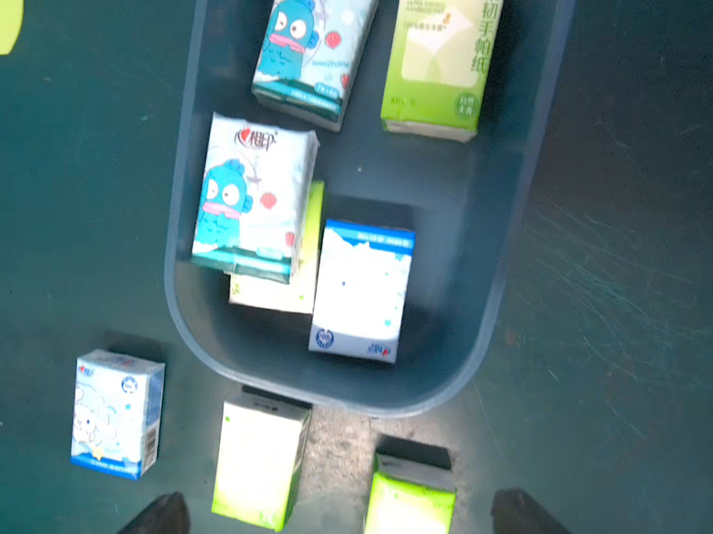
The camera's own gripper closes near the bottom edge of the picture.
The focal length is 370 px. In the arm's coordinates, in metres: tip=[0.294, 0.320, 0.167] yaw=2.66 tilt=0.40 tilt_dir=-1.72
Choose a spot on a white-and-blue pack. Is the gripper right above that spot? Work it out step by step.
White-and-blue pack: at (362, 290)
Where the gripper would land: (358, 407)
Gap right in the image ≈ -0.001 m
Gap up in the image ≈ 0.054 m
Image right, in the arm's axes = (cos(yaw), sin(yaw)) = (cos(2.66), sin(2.66)) = (-0.886, 0.463)
Image up, in the arm's axes = (-sin(yaw), cos(yaw)) = (-0.463, -0.886)
Move = gap right · image right + gap up · image up = -0.001 · (-0.886, 0.463) + 0.054 · (-0.463, -0.886) = (-0.024, -0.048) m
Goal = tip + move = (0.294, 0.320) + (-0.024, -0.048) = (0.270, 0.272) m
Distance to move = √((-0.024)² + (-0.048)²) = 0.054 m
Lined up (within 0.02 m)? 0.054 ≥ 0.02, so no
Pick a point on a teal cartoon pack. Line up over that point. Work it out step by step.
Teal cartoon pack: at (251, 199)
Where the gripper would land: (358, 407)
Gap right in the image ≈ -0.058 m
Gap up in the image ≈ 0.097 m
Image right, in the arm's axes = (cos(yaw), sin(yaw)) = (cos(2.66), sin(2.66)) = (-0.886, 0.463)
Image up, in the arm's axes = (-sin(yaw), cos(yaw)) = (-0.463, -0.886)
Move = gap right · image right + gap up · image up = -0.058 · (-0.886, 0.463) + 0.097 · (-0.463, -0.886) = (0.006, -0.113) m
Goal = tip + move = (0.294, 0.320) + (0.006, -0.113) = (0.300, 0.207) m
Distance to move = √(0.006² + (-0.113)²) = 0.113 m
Lined up already (within 0.02 m)? 0.113 ≥ 0.02, so no
